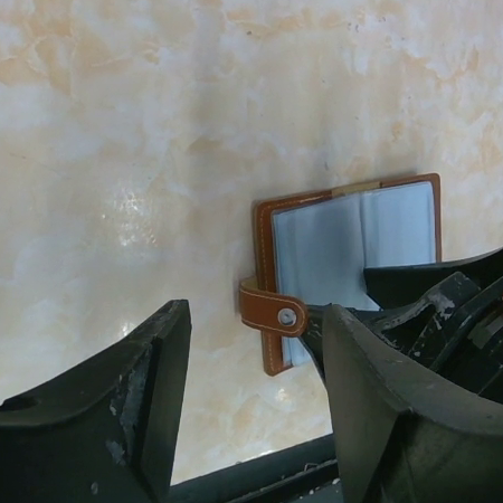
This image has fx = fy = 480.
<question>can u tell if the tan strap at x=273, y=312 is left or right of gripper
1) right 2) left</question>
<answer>1) right</answer>
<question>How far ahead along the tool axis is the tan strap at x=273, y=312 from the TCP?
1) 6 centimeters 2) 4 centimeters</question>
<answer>1) 6 centimeters</answer>
